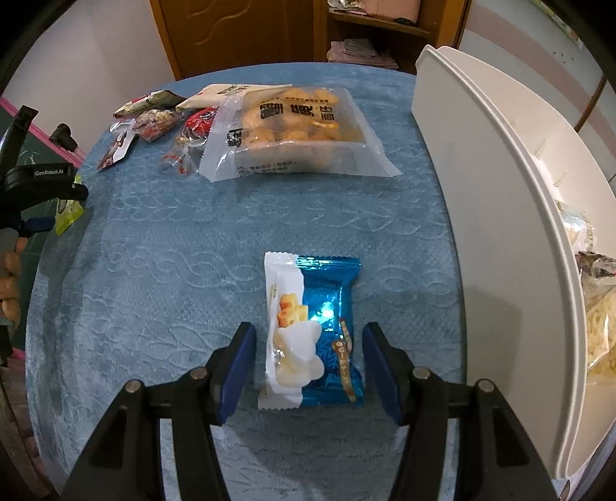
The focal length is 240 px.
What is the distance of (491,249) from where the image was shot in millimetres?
93

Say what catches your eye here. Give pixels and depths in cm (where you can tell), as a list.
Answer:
- white bin (493,192): 8.7 cm
- green packet (66,212)

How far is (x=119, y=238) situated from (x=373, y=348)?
0.20 meters

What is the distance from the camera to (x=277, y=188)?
0.15 metres

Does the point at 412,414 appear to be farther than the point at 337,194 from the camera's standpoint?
No

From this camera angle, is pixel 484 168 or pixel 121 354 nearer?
pixel 484 168

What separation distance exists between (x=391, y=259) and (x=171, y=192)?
167 millimetres

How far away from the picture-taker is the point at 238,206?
0.15 m

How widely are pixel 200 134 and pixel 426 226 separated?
0.610ft

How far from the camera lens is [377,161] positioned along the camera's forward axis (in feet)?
0.45

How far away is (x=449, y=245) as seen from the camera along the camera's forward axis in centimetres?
13.7

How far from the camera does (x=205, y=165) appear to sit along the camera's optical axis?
12.6 cm

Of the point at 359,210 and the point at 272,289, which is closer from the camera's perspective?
the point at 272,289

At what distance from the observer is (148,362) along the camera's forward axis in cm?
11.1

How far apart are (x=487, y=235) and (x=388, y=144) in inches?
4.60

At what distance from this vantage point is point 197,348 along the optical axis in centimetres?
11.6

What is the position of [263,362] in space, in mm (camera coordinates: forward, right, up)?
(114, -23, -50)

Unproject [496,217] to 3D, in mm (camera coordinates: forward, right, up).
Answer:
(86, 92, 23)
